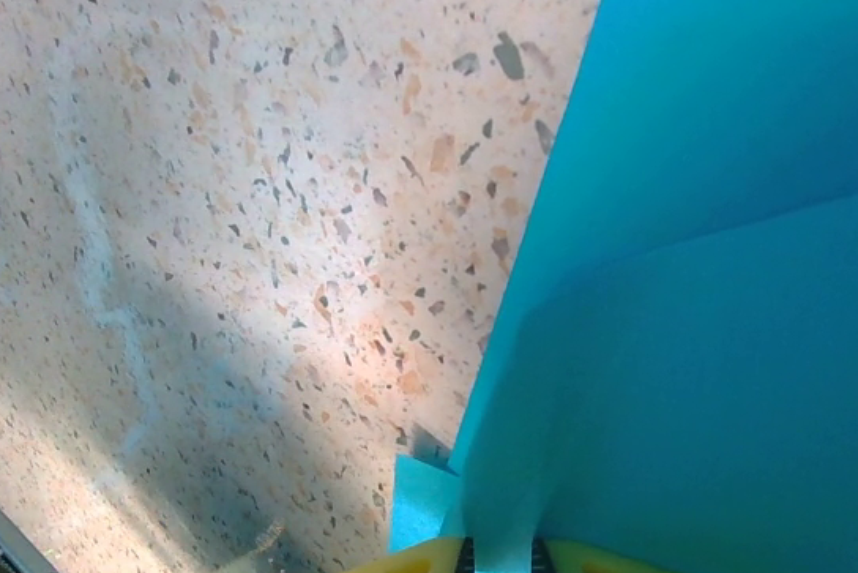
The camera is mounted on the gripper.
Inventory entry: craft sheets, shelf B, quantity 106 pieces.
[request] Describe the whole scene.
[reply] A large blue sheet, folded or overlapping itself, covers the right side of the view. It lies on a pale speckled surface with patches of light and shadow. Yellow gripper fingertips with dark ends show at the bottom edge.
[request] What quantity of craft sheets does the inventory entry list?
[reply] The entry lists 106 pieces.
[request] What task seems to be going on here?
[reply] Handling or folding a thin, flat sheet
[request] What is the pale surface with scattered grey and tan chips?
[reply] A speckled, terrazzo-like surface
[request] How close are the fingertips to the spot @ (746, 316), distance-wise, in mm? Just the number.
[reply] 54
